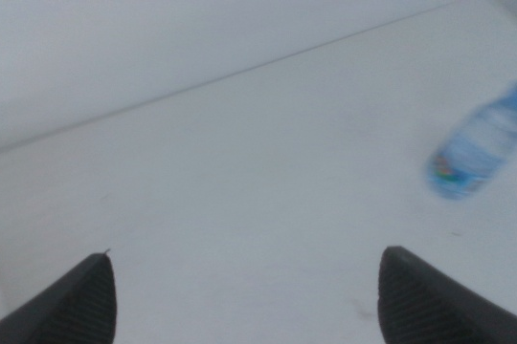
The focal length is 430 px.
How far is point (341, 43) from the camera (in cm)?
67.9
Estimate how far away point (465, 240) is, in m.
0.492
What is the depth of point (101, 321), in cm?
10.9
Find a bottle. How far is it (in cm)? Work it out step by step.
Location: (480, 139)
Edges: (467, 118), (507, 156)
Span in the image = √((507 - 467)² + (156 - 118)²) = 55 px
Physical span ≈ 5.4 cm
Depth = focal length · physical span / span in the image = 430 · 5.4 / 55 = 42.2 cm
